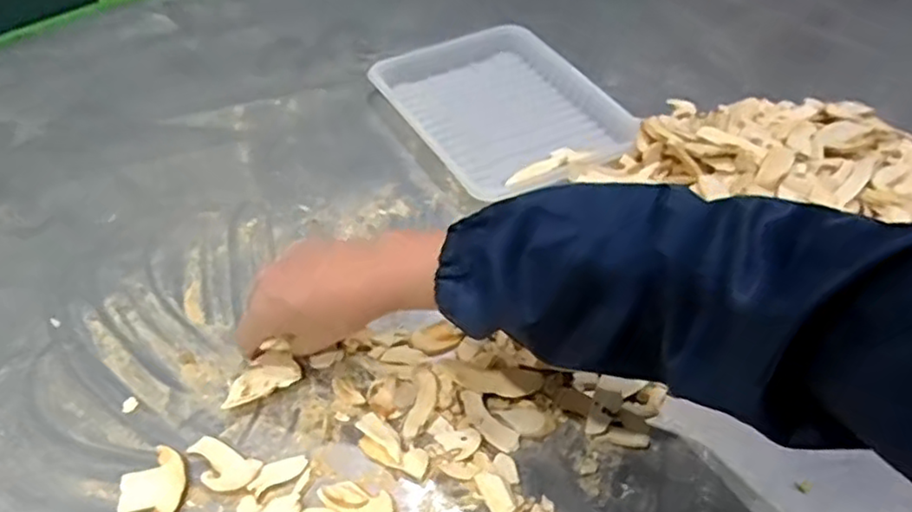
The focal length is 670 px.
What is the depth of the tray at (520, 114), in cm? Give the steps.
Opposite edges: (367, 73), (638, 127)
True span ≈ 29.5 cm
Apparent span = √((638 - 367)² + (127 - 73)²) = 276 px
Distance from the camera = focal length · true span / apparent span = 670 · 29.5 / 276 = 71.6 cm
